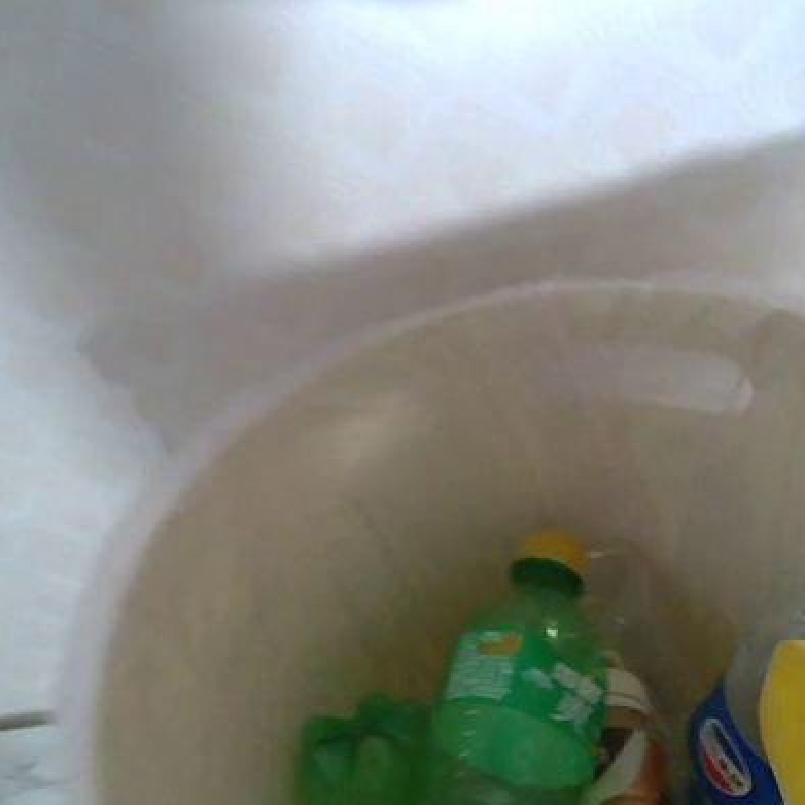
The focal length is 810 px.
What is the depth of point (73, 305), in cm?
35.6
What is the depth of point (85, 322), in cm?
36.2
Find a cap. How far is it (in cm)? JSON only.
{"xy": [554, 546], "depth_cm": 34.8}
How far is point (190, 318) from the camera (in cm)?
36.0
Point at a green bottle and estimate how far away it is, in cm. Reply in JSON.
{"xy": [517, 715], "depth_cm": 28.3}
